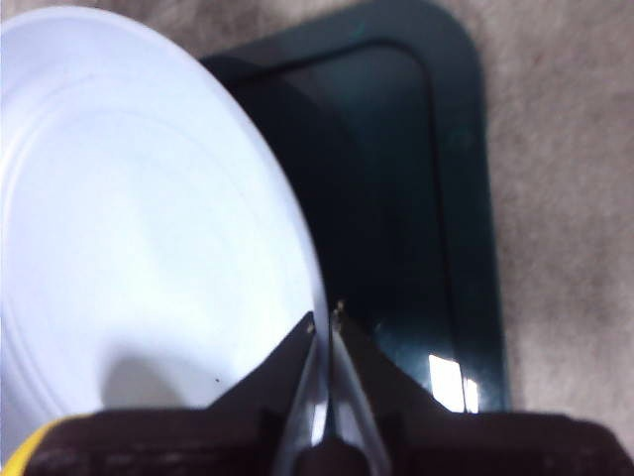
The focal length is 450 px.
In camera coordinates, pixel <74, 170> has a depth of 175 mm.
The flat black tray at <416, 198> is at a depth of 125 mm.
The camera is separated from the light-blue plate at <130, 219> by 171 mm.
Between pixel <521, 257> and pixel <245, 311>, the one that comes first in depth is pixel <521, 257>.
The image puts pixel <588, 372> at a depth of 117 mm.
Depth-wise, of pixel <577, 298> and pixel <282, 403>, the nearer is pixel <282, 403>.
